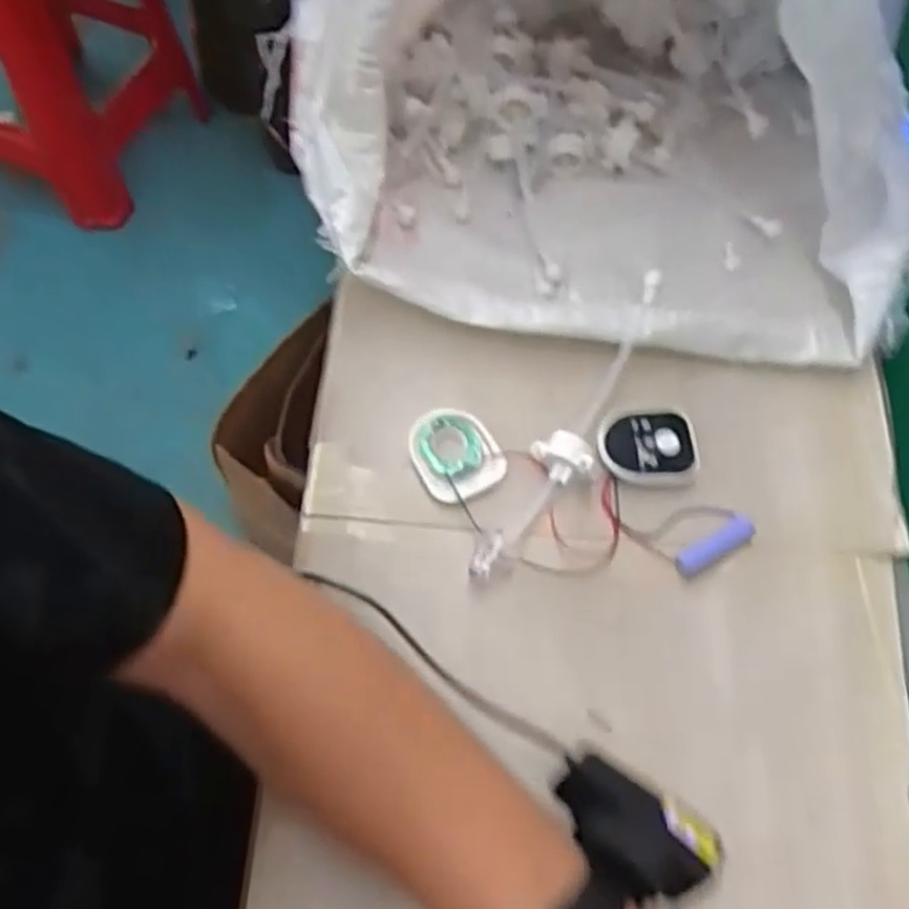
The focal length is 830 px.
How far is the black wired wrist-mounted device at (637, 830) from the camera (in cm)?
33.9
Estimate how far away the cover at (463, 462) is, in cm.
48.7
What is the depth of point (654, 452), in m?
0.481
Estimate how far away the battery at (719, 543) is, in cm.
46.5
